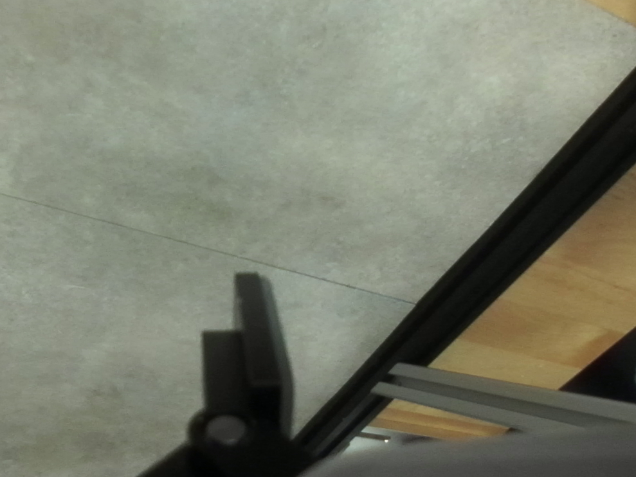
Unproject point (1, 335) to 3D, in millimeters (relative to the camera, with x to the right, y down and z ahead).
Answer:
(-162, 49, 336)

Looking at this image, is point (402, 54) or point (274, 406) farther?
point (402, 54)

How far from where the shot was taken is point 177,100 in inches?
10.84

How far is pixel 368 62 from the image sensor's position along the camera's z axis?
0.29 m

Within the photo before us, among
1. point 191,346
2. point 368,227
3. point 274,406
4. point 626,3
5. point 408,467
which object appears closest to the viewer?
point 408,467

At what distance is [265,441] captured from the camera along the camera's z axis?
0.340ft

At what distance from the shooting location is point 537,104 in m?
0.32

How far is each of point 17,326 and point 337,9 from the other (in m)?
0.21

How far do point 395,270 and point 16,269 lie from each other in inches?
7.51

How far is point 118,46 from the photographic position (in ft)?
0.83

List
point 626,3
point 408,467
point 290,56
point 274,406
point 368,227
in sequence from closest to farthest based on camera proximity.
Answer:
point 408,467 → point 274,406 → point 290,56 → point 626,3 → point 368,227

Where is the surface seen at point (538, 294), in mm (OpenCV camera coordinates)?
(123, 33, 416)

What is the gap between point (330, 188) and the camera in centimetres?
32.4

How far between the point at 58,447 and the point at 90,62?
0.26 meters

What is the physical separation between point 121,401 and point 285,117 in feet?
0.67

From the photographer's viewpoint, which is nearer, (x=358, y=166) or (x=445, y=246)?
(x=358, y=166)

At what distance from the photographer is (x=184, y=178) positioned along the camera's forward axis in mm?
301

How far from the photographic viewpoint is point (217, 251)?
33.2cm

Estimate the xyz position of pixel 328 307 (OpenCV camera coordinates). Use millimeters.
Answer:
(5, 37, 377)

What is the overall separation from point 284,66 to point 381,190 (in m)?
0.08

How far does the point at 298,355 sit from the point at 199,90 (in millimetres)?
181

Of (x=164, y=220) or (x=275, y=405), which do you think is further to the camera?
(x=164, y=220)

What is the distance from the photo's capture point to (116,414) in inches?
15.72
